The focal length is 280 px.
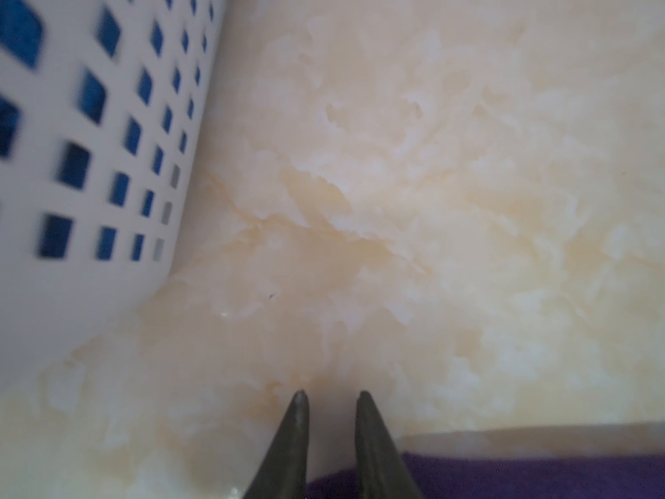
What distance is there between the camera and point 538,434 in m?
0.094

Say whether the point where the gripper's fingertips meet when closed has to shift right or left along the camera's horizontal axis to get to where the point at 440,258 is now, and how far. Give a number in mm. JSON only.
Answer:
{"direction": "right", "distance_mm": 40}

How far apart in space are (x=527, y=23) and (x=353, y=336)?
0.128m

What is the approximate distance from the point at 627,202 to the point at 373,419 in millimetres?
113

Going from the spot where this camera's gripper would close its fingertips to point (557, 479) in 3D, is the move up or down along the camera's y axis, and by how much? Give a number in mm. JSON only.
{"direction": "down", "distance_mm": 19}

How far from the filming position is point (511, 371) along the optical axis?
0.096 metres

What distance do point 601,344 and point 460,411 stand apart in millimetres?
53

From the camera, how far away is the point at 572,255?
3.89 inches

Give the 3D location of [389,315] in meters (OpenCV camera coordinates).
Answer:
(0.020, 0.022, 0.099)

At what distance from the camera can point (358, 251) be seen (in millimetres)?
101

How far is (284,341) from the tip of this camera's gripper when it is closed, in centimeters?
2.6

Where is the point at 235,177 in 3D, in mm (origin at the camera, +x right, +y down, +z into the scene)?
(-36, -25, 104)

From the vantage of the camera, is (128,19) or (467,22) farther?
(467,22)

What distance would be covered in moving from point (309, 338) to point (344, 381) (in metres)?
0.018

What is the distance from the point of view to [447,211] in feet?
0.332

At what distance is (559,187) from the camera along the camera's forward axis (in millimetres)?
101

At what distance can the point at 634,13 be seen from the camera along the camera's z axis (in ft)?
0.345

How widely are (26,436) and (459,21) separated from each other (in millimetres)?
214

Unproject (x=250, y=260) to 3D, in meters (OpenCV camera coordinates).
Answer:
(-0.030, 0.004, 0.101)

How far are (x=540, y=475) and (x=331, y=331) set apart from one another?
0.081 metres

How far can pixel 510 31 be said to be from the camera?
0.348 ft

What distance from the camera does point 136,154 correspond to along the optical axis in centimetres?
6.7

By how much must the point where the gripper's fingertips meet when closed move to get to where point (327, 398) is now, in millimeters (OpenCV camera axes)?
(0, -2, 3)

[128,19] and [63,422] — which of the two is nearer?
[128,19]
